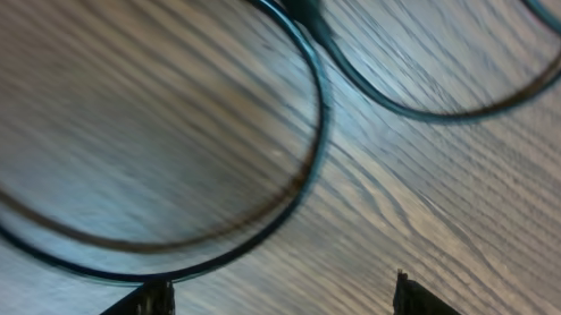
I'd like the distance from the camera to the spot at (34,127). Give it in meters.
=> Approximately 0.135m
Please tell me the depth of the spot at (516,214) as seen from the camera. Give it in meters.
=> Approximately 0.174m
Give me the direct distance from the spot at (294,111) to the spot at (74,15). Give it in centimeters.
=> Approximately 8.3cm
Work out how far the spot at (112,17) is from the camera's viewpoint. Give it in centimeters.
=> Approximately 12.8cm
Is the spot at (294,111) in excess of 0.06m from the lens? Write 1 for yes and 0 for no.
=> 1
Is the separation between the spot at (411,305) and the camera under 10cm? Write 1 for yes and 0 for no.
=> 1
